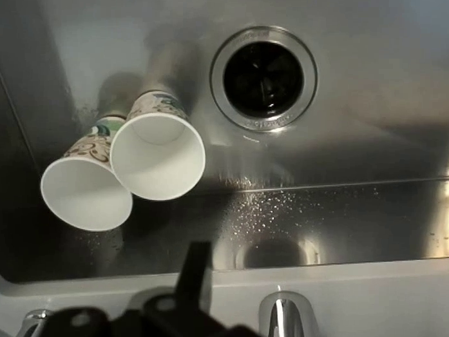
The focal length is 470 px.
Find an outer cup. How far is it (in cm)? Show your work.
Position in the image: (88, 199)
Opposite edges: (81, 138), (90, 230)
Apparent size = √((90 − 81)² + (230 − 138)²) = 92 px
Real size ≈ 9.4 cm
Depth = focal length × real size / apparent size = 470 × 9.4 / 92 = 48.0 cm
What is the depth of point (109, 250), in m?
0.52
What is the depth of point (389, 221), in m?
0.54
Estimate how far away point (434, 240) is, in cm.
50.6
